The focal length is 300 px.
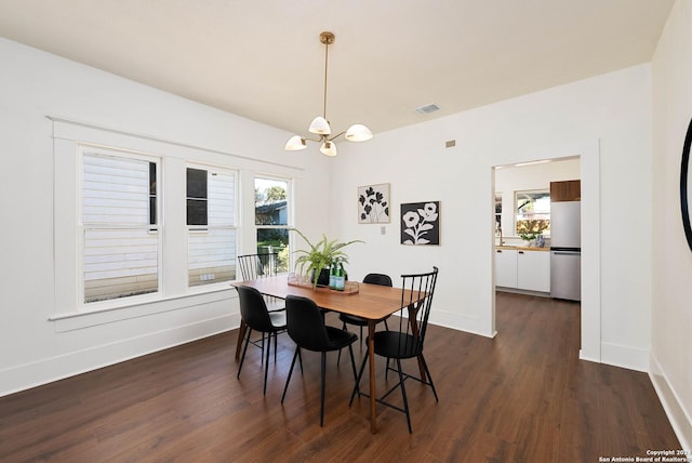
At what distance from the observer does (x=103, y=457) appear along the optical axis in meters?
1.81

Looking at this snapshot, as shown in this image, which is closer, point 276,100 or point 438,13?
point 438,13

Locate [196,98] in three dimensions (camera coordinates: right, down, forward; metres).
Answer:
(-1.80, -1.59, 3.62)

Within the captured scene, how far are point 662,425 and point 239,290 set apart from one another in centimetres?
325

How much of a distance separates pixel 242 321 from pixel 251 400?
807 millimetres

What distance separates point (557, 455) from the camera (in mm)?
1792

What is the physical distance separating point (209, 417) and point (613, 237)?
394 centimetres

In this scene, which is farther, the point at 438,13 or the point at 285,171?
the point at 285,171

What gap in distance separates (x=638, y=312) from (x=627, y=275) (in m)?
0.35

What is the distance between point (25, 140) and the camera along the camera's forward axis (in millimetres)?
2584

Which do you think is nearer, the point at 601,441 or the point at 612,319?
the point at 601,441

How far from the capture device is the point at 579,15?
2.19 m

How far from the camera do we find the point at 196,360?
10.2ft

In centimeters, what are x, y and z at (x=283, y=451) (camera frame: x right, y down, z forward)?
(-38, 135, 185)

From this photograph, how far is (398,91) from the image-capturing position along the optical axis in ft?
11.1

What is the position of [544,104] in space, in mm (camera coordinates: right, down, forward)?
(2217, -1419, 3373)

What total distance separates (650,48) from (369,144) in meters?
3.31

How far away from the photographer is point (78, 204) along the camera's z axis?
9.55ft

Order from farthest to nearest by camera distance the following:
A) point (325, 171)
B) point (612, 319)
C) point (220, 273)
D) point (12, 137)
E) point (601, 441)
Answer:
1. point (325, 171)
2. point (220, 273)
3. point (612, 319)
4. point (12, 137)
5. point (601, 441)

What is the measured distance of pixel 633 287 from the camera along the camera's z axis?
2.91 m

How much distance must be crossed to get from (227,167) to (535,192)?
19.8 ft

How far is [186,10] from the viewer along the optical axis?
7.04 ft

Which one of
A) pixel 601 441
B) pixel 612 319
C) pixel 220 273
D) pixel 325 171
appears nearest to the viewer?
pixel 601 441
